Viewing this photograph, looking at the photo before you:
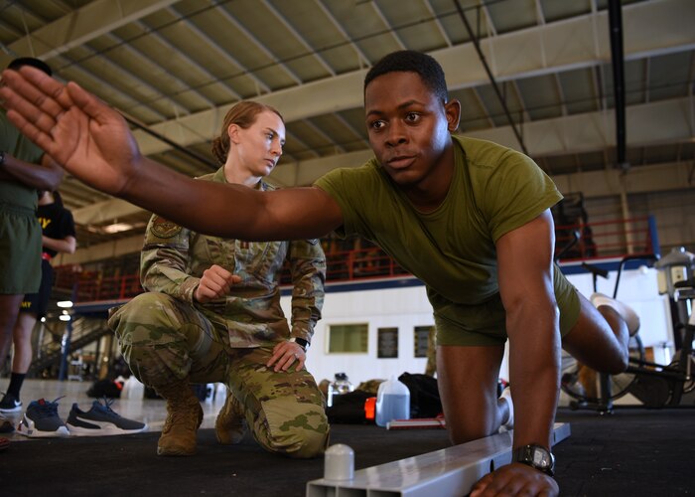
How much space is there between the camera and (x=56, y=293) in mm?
14586

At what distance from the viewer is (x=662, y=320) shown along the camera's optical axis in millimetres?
7148

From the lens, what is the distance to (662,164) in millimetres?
11836

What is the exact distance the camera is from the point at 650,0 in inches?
248

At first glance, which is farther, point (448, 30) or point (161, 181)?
point (448, 30)

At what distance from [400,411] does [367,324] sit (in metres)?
5.88

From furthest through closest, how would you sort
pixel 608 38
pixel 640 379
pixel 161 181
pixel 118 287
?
pixel 118 287
pixel 608 38
pixel 640 379
pixel 161 181

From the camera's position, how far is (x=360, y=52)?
7625 mm

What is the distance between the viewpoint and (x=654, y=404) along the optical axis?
13.9 feet

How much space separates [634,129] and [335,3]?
5.72m

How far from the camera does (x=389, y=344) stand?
889 cm

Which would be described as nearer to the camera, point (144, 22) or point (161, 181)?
point (161, 181)

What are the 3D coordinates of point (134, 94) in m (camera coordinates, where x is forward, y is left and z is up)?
(9.06, 3.69, 2.66)

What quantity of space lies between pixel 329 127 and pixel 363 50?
281cm

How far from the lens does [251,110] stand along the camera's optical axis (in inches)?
77.5

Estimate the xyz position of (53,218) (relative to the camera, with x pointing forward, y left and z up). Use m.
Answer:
(3.37, 1.90, 0.20)

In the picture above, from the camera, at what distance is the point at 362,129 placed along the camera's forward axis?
1026 centimetres

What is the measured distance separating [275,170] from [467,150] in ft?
36.0

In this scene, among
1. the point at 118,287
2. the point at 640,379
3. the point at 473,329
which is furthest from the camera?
the point at 118,287

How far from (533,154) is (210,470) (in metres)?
9.56

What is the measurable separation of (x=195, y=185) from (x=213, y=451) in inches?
40.2

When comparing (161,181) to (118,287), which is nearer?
(161,181)

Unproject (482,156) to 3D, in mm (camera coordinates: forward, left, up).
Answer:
(1303, -335, 229)
